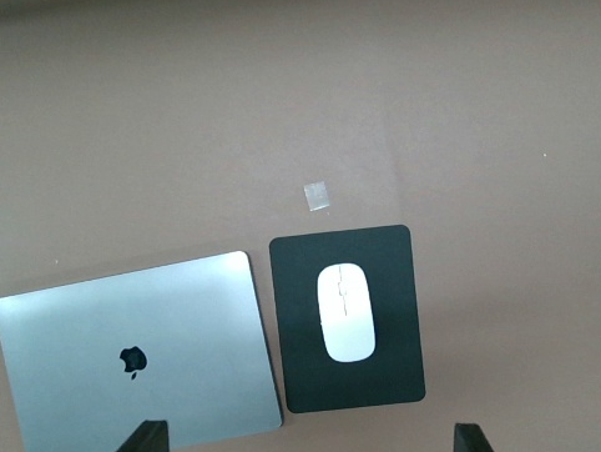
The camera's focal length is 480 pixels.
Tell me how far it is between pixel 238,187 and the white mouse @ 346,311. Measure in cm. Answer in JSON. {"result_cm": 18.8}
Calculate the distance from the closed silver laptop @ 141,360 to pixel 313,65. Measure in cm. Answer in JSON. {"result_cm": 39.2}
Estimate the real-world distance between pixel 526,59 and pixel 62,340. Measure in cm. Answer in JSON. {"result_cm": 62.2}
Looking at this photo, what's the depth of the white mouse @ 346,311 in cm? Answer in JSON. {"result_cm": 53.6}
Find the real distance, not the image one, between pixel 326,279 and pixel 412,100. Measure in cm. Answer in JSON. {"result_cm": 22.6}
